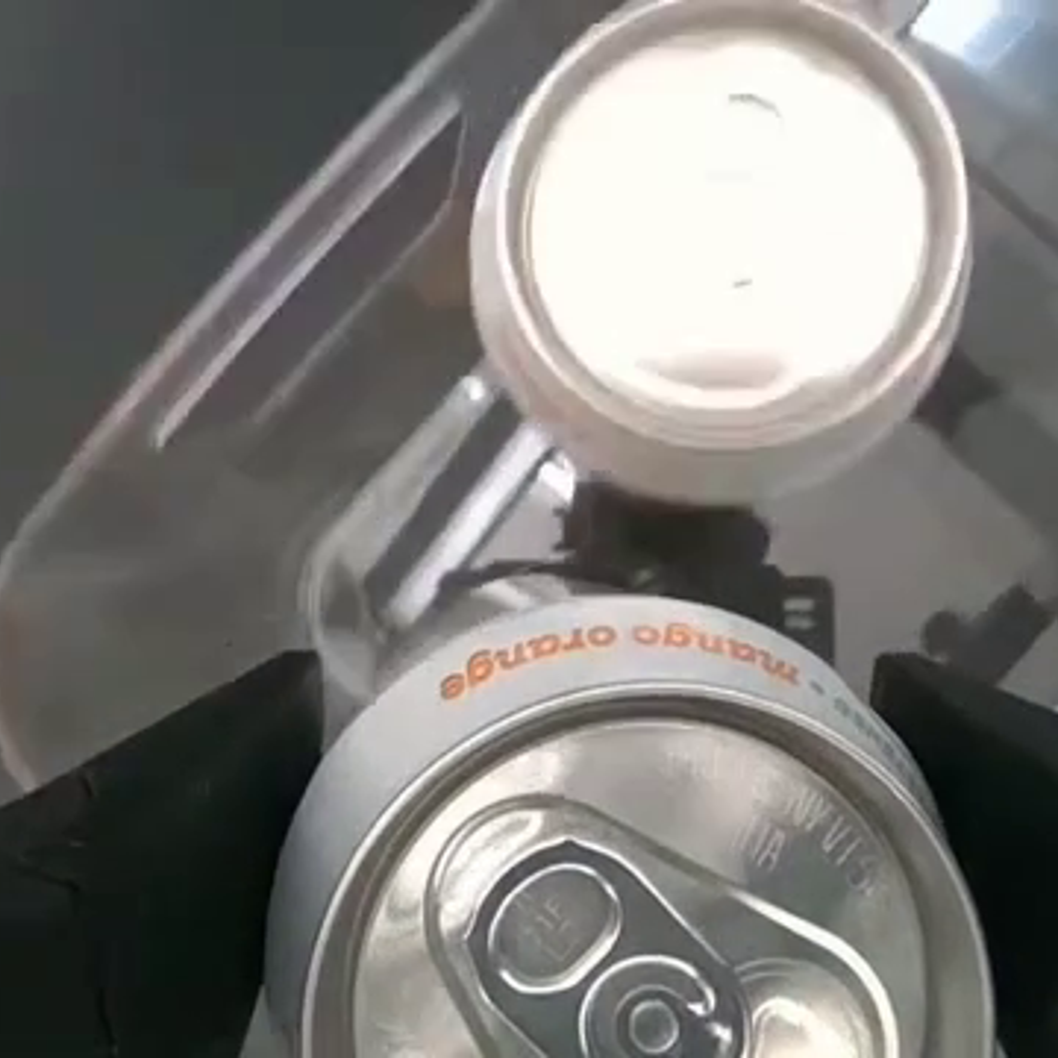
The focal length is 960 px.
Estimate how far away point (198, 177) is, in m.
0.241
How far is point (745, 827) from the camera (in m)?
0.077
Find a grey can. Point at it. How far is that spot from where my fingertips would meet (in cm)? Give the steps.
Where the fingertips would meet: at (613, 705), depth ≈ 11.0 cm
Grey can: at (618, 865), depth ≈ 7.6 cm
Forward = object depth − fingertip depth = 7.6 − 11.0 = -3.4 cm
Right of the fingertips ≈ -0.3 cm
Down from the fingertips ≈ 0.7 cm
Distance = √(forward² + right² + down²) = √((-3.4)² + (-0.3)² + 0.7²) = 3.5 cm
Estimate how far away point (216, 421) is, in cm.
24.1
